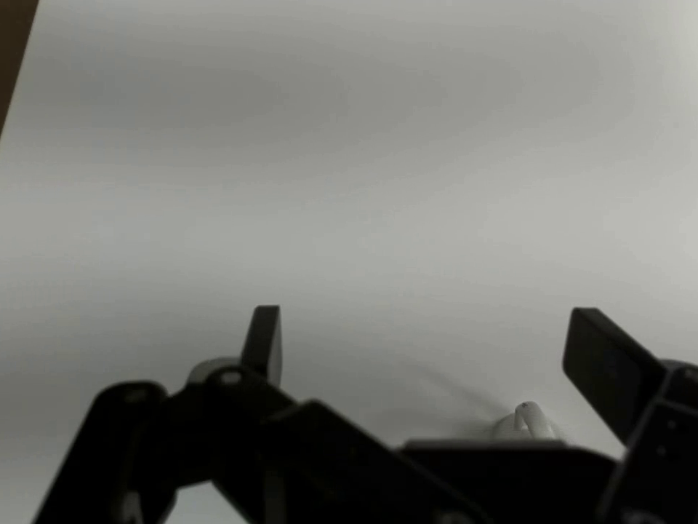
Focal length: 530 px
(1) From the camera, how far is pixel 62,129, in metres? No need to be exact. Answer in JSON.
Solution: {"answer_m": 0.50}
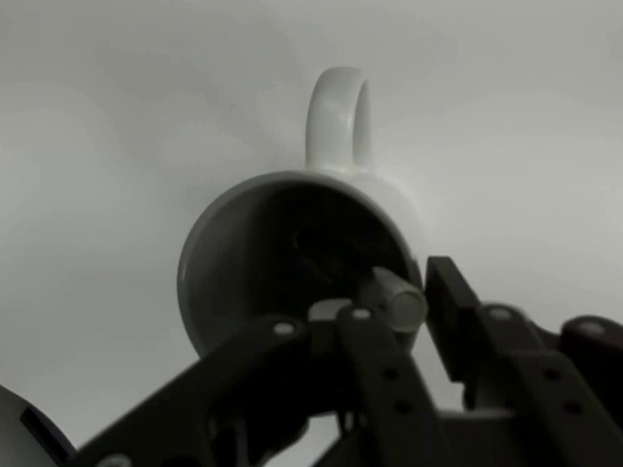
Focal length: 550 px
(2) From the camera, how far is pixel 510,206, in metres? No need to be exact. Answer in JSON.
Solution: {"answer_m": 0.28}
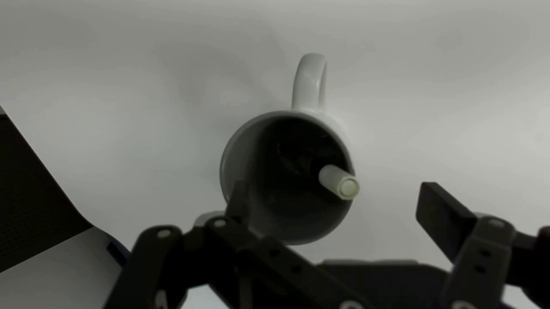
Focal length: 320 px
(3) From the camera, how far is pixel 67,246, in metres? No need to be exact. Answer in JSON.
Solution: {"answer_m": 0.68}
